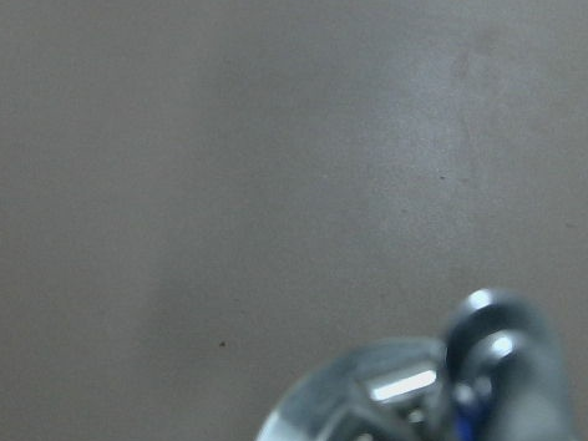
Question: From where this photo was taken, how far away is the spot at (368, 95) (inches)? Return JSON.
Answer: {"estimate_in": 11.4}

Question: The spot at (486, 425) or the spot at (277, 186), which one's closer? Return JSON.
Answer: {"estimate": "spot at (486, 425)"}

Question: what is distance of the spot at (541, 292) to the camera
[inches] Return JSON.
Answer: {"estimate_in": 10.2}

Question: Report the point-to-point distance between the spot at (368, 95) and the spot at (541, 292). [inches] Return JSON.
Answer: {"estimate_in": 5.0}

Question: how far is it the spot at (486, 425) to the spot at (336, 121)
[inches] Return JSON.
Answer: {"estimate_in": 6.1}

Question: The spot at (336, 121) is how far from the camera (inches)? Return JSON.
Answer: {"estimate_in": 11.2}

